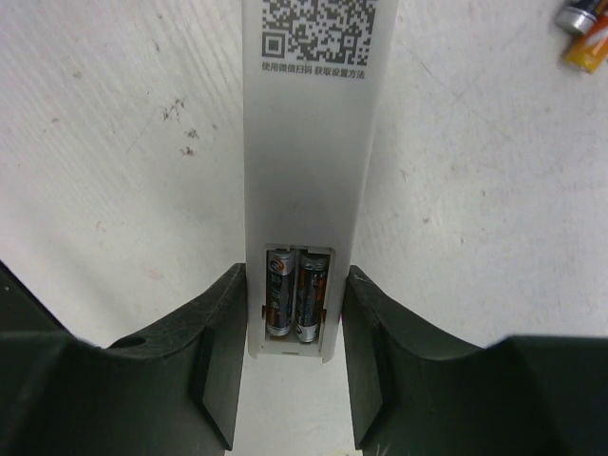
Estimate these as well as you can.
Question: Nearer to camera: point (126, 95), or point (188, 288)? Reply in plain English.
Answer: Out of point (126, 95) and point (188, 288), closest to the camera is point (126, 95).

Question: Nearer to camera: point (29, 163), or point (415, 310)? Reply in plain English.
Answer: Out of point (29, 163) and point (415, 310), closest to the camera is point (29, 163).

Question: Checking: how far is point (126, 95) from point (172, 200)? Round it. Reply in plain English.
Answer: Between point (126, 95) and point (172, 200), the distance is 2 in.

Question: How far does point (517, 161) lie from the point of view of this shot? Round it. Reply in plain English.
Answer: Point (517, 161) sits 6 in from the camera.

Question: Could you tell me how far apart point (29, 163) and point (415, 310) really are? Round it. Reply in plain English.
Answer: The distance separating point (29, 163) and point (415, 310) is roughly 7 in.

